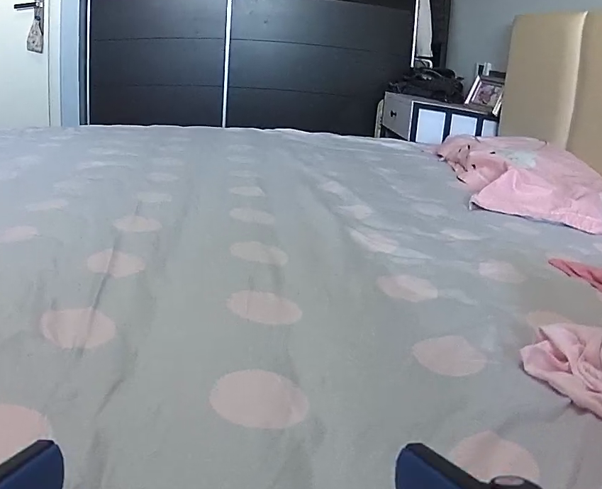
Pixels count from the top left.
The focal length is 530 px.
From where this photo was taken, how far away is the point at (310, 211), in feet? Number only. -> 2.7
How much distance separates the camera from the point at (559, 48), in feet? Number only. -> 4.6
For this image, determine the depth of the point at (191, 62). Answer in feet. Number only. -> 8.0
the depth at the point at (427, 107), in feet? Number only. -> 6.1
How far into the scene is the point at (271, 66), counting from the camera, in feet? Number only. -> 8.1
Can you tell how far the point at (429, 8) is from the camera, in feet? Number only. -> 7.9
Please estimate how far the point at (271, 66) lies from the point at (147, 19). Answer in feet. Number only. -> 2.1
